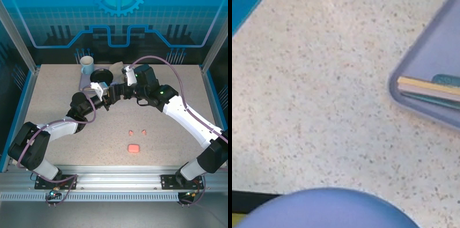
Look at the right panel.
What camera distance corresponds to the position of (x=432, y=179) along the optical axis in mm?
425

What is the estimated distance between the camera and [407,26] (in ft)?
1.815

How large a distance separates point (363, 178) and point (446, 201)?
3.56 inches

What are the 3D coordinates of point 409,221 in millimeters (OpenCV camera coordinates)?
(12, 21, 85)

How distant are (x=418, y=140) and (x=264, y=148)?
0.187 meters

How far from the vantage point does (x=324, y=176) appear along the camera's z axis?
0.478 meters

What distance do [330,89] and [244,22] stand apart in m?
0.237

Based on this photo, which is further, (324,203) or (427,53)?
(427,53)

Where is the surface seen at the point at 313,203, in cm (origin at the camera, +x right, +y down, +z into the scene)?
(-0.6, 1.7, 8.7)

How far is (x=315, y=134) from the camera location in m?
0.515

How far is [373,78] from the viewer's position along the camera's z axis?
52.8cm

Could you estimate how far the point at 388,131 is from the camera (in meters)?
0.478

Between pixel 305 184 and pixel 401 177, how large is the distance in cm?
10.7

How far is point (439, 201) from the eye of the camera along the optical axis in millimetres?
410

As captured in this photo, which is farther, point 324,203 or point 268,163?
point 268,163

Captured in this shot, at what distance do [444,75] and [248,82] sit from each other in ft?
0.877

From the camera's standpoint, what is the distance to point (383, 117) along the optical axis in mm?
491

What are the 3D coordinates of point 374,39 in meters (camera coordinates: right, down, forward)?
(0.035, -0.088, 0.563)

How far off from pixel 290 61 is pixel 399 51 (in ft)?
0.489

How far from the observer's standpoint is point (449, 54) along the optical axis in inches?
19.50
